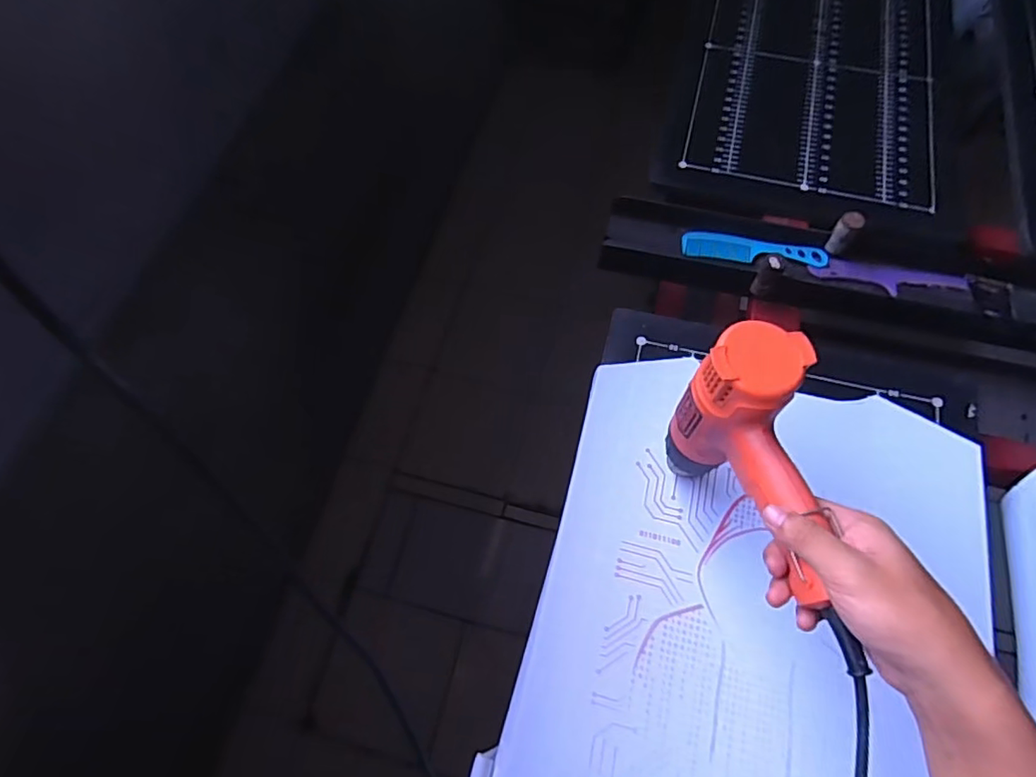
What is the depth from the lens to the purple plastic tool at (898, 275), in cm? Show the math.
Opposite edges: (808, 267), (969, 292)
Actual size across the line of sight ≈ 19.5 cm
Size in the image = √((969 − 808)² + (292 − 267)²) = 163 px
Focal length ≈ 550 px
Depth = focal length × actual size / size in the image = 550 × 19.5 / 163 = 65.8 cm
